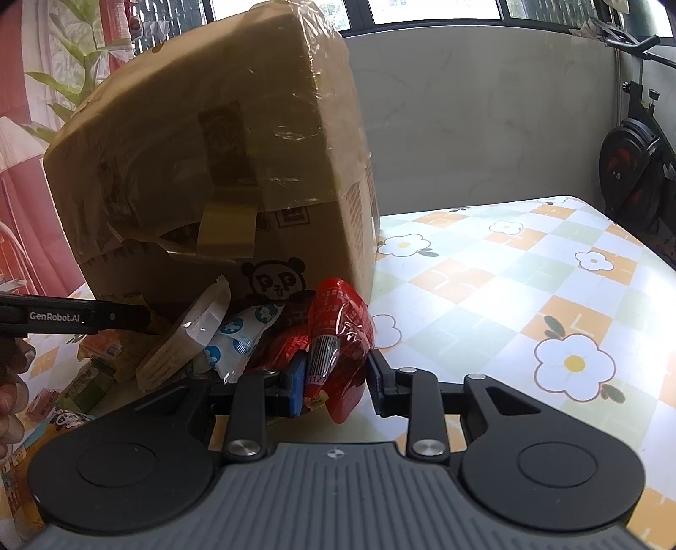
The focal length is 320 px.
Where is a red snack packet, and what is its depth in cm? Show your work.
Position in the image: (341, 323)
Edge pixels: (309, 349), (367, 352)
Size in the image = √((367 − 309)² + (352 − 349)²) = 58 px
Actual size ≈ 2.5 cm
Distance = focal length × actual size ÷ size in the image = 320 × 2.5 ÷ 58 = 13.8 cm
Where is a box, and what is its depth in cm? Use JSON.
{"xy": [222, 153], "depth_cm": 16.9}
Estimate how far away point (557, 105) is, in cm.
105.6
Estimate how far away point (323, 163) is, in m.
0.167
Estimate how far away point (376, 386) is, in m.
0.107
